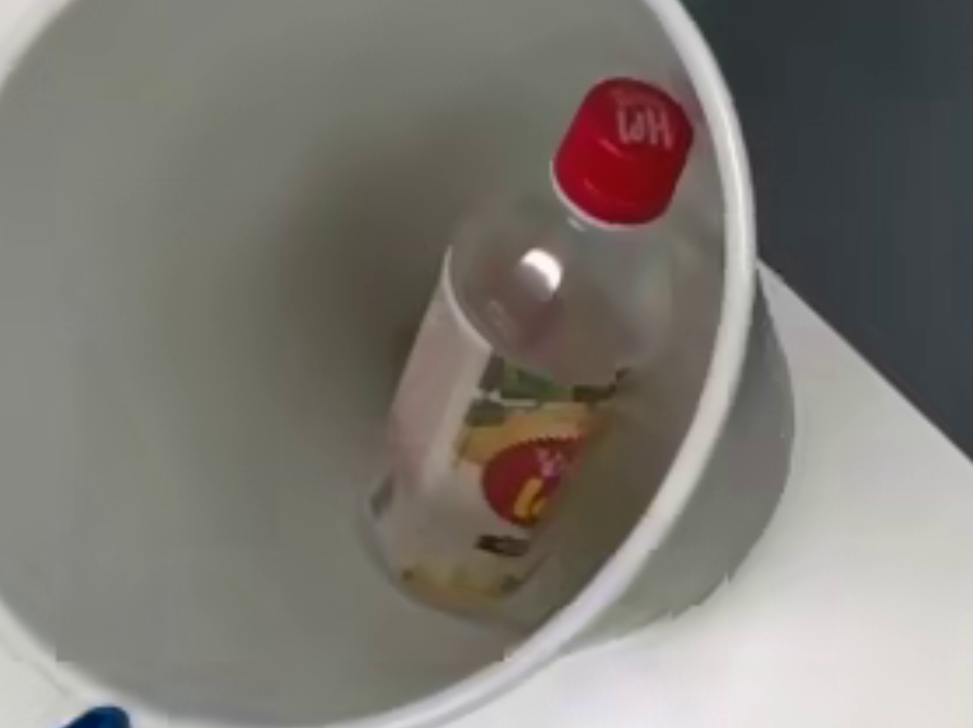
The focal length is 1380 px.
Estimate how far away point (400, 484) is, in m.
0.44
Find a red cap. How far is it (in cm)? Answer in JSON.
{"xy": [621, 152], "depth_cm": 33.9}
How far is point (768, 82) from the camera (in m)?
1.34
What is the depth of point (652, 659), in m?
0.50
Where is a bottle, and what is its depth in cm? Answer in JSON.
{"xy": [523, 344], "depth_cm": 37.4}
